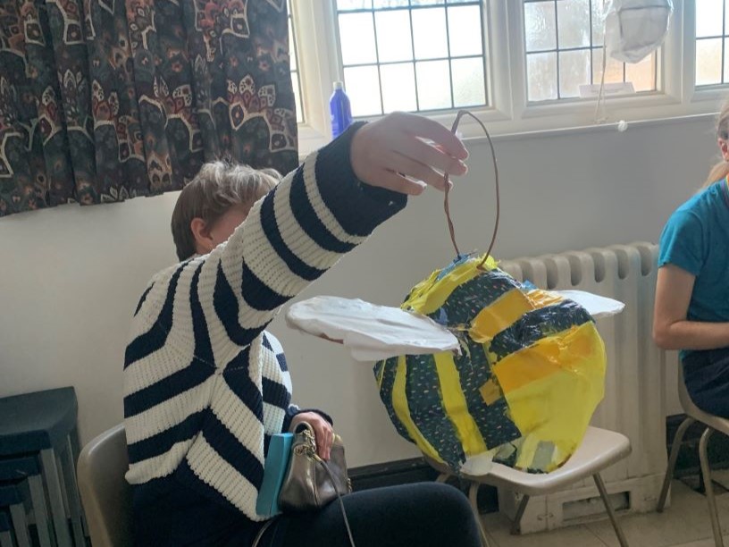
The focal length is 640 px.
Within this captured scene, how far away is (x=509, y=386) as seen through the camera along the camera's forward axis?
3.02 ft

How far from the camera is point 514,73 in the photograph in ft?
6.97

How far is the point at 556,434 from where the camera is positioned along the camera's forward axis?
897 mm

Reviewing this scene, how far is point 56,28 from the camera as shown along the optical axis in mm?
1594

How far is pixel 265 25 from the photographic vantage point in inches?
67.2

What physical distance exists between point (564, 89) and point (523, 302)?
4.90 ft

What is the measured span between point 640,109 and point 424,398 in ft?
5.19

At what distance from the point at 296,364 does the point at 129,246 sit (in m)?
0.59

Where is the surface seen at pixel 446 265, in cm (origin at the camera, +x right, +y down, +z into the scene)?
(25, -3, 195)

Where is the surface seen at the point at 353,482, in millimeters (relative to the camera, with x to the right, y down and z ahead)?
(-35, 656, 2012)

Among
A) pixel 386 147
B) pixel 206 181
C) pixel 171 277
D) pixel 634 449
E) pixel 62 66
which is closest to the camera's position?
pixel 386 147

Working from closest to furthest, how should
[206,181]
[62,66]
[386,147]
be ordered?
[386,147], [206,181], [62,66]

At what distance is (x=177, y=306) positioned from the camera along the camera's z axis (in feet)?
2.96

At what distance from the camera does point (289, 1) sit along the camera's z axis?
2023mm

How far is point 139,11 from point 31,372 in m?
1.03

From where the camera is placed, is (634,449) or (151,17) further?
(634,449)

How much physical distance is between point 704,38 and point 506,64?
2.57 ft

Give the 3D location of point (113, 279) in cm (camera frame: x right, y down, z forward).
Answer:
(-71, 2, 180)

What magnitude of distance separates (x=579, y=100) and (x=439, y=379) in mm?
1490

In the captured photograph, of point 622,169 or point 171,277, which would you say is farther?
point 622,169

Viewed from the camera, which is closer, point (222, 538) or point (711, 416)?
point (222, 538)

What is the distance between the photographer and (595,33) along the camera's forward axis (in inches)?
87.6

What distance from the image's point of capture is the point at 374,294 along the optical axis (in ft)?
6.37
